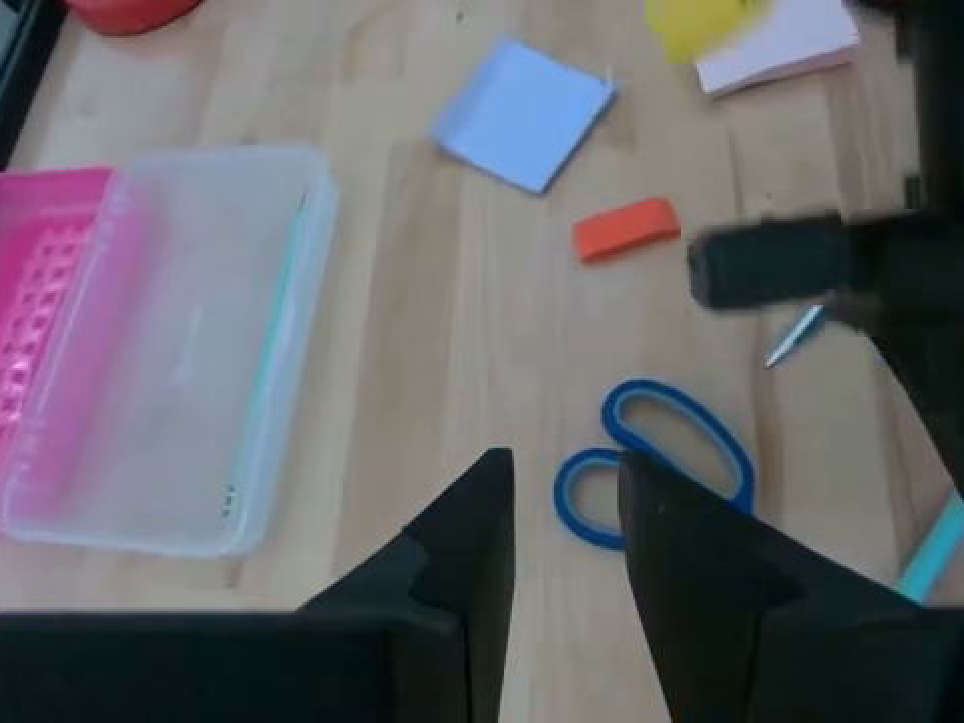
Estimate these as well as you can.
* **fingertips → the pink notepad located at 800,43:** 313 mm
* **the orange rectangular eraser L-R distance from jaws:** 52 mm to the right
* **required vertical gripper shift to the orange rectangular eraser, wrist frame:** 13 mm up
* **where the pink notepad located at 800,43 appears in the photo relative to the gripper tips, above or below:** above
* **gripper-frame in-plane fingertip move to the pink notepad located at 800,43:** 136 mm to the right / 98 mm up
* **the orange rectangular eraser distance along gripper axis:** 223 mm
